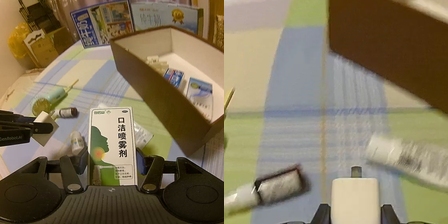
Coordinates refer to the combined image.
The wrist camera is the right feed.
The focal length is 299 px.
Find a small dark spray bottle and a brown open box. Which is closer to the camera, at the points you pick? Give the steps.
Small dark spray bottle: pixel (269, 191), depth ≈ 25.7 cm
Brown open box: pixel (445, 61), depth ≈ 29.4 cm
Compare the depths: 25.7 < 29.4
Closer to the camera: small dark spray bottle
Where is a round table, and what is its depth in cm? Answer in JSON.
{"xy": [245, 45], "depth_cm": 40.6}
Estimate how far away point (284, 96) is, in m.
0.350
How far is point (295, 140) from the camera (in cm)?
31.6
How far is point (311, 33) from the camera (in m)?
0.427
